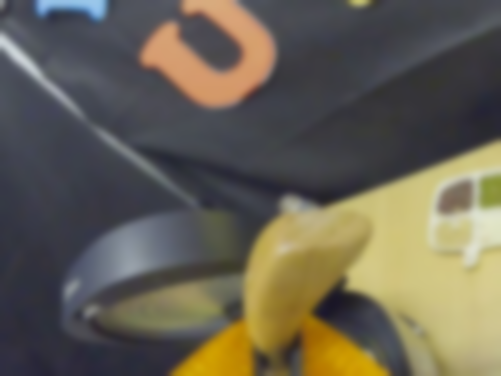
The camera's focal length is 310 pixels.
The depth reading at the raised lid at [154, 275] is 14.1 centimeters.
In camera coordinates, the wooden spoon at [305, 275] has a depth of 8.5 centimeters.
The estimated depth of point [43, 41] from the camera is 69.6 centimeters.
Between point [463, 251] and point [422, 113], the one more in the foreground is point [463, 251].
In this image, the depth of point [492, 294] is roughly 28.0 centimeters.
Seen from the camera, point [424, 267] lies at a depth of 40.7 centimeters.
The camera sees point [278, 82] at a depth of 62.4 centimeters.
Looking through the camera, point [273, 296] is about 9.0 centimeters away.
